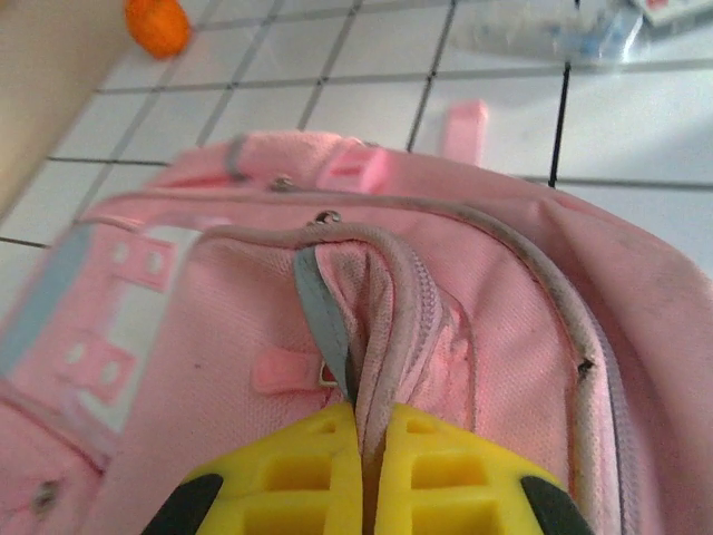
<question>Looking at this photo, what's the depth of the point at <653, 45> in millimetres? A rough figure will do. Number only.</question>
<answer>302</answer>
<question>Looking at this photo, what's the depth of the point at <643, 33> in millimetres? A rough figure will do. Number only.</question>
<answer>305</answer>
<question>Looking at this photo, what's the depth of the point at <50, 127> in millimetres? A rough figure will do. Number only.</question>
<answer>497</answer>
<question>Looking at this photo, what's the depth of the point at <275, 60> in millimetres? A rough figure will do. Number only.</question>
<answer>431</answer>
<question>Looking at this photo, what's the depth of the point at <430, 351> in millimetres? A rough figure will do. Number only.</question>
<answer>100</answer>
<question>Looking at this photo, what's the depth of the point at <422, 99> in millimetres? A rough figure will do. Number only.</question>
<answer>344</answer>
